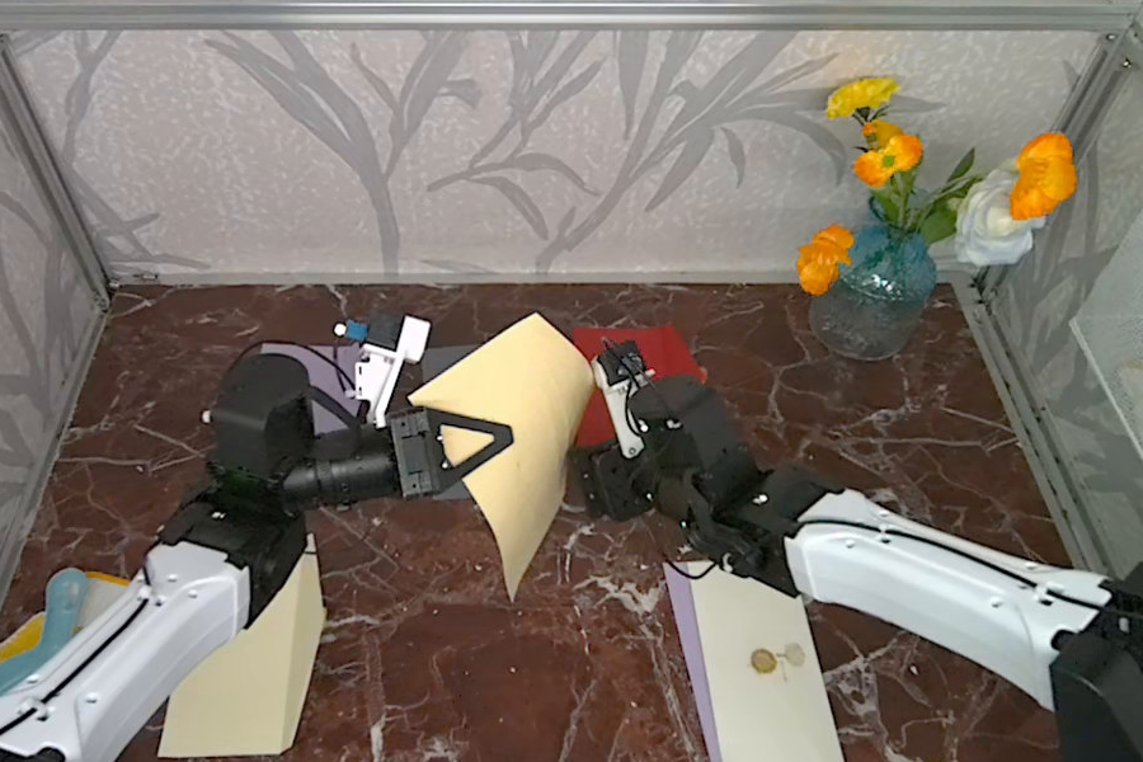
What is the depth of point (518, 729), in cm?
87.1
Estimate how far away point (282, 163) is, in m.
1.140
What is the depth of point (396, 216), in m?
1.197
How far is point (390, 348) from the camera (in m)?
0.714
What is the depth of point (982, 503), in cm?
102.3
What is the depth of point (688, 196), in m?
1.183
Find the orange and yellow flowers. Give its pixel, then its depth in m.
(993, 219), 0.829 m
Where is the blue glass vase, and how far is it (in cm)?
(882, 304), 107.5 cm
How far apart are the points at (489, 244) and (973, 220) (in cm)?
59.1
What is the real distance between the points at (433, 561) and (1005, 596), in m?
0.588
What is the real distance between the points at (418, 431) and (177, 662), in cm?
22.3
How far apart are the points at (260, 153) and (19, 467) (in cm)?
46.5
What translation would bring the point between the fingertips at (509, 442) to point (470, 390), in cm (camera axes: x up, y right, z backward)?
4.1, -3.1, -0.3
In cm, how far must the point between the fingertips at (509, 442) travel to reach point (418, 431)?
9.3
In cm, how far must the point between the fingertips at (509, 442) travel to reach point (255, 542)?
21.7
